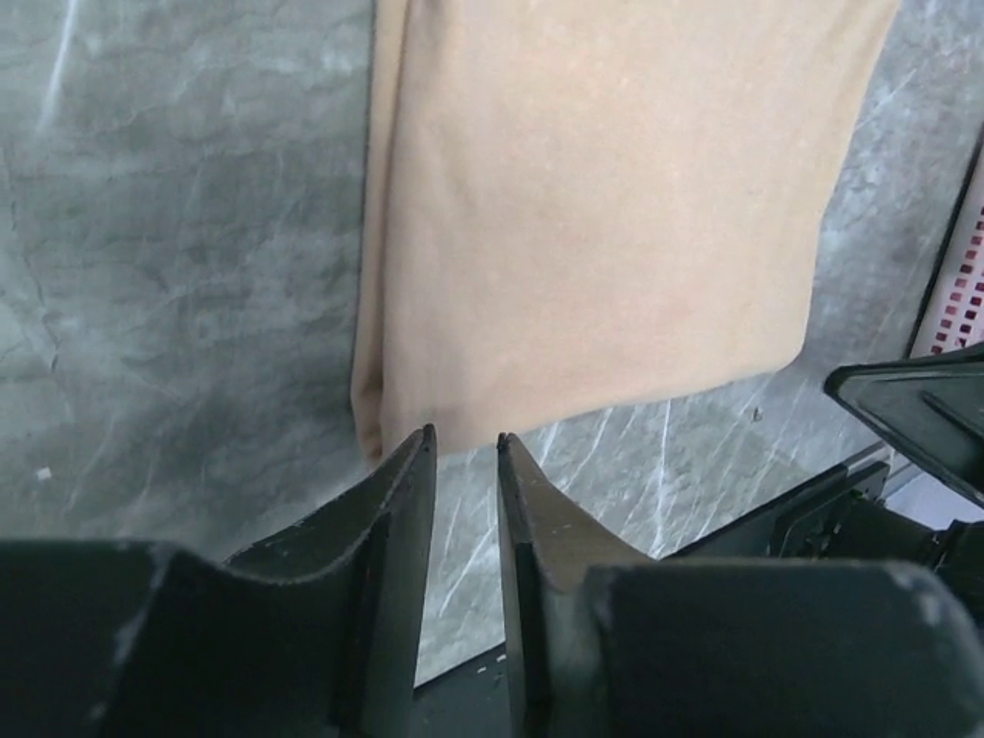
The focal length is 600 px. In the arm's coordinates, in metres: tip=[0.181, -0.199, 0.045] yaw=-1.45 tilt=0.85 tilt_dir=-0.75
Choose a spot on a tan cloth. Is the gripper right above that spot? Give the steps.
Tan cloth: pixel (603, 177)
Where the gripper would land: (408, 410)
Error right in the picture ≈ 0.076 m
Error up in the picture ≈ 0.059 m
Picture right, in the arm's axes = (cos(yaw), sin(yaw)) = (cos(-1.45), sin(-1.45)) = (0.121, -0.993)
Picture up, in the arm's axes = (-sin(yaw), cos(yaw)) = (0.993, 0.121)
Move = error right · picture right + error up · picture up = 0.076 · (0.121, -0.993) + 0.059 · (0.993, 0.121) = (0.068, -0.068) m
Goal = tip + move = (0.181, -0.199) + (0.068, -0.068) = (0.249, -0.267) m
Length of the move = √(0.068² + (-0.068)²) = 0.096 m
Lined up (within 0.02 m)? 0.096 ≥ 0.02, so no
